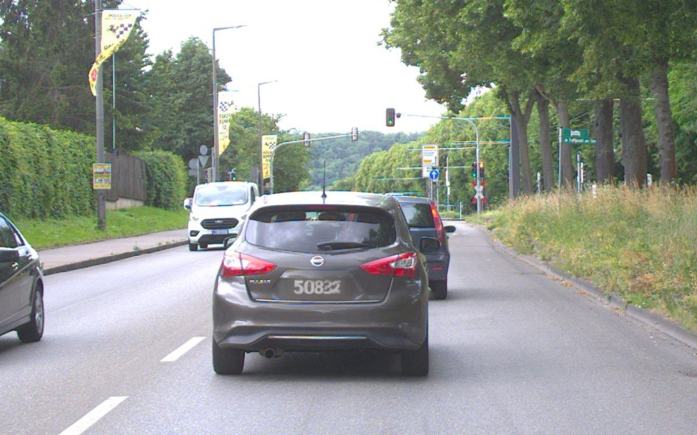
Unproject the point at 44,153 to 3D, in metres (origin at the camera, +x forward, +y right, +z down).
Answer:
(63.09, -9.63, -2.03)

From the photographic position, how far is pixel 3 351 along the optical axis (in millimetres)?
18545

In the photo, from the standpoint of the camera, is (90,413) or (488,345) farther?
(488,345)

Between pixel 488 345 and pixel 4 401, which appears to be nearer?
pixel 4 401

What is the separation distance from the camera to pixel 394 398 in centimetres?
1473

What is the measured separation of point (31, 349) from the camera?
2019 centimetres

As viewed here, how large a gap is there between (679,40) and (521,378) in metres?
21.3

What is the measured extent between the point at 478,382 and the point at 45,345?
20.8 ft

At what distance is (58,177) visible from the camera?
6468cm

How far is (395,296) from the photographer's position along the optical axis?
50.5 ft

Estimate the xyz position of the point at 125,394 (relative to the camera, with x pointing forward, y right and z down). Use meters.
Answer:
(14.97, -1.68, 1.33)

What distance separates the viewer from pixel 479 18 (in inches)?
1901

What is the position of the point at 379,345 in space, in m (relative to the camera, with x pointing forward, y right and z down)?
(15.29, 0.24, 0.98)

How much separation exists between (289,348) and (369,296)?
0.74 m

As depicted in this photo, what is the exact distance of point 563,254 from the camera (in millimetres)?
41709

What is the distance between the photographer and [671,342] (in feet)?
67.3

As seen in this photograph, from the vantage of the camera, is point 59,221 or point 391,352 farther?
point 59,221

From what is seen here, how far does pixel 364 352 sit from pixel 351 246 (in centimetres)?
84

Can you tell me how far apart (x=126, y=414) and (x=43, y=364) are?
4.73m

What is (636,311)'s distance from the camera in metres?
25.9

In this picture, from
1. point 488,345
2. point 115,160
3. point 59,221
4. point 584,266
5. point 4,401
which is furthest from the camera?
point 115,160

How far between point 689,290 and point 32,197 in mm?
38890

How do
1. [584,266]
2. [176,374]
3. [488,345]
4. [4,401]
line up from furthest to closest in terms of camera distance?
[584,266], [488,345], [176,374], [4,401]
